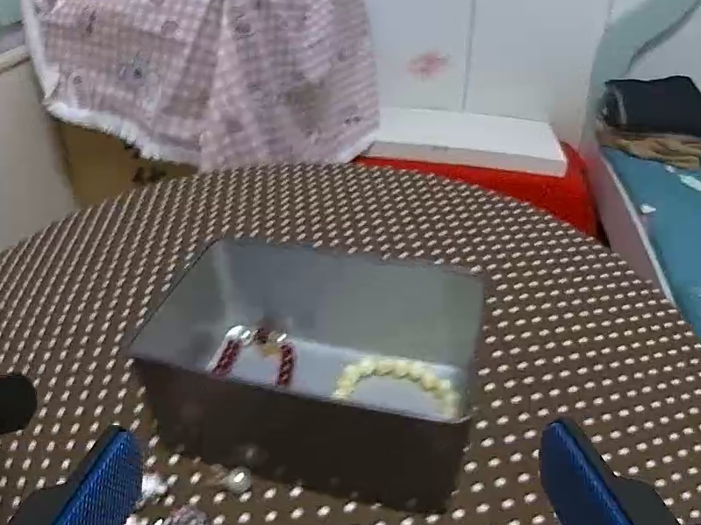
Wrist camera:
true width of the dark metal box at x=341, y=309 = 0.115 meters
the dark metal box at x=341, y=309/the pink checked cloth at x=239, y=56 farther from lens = The pink checked cloth
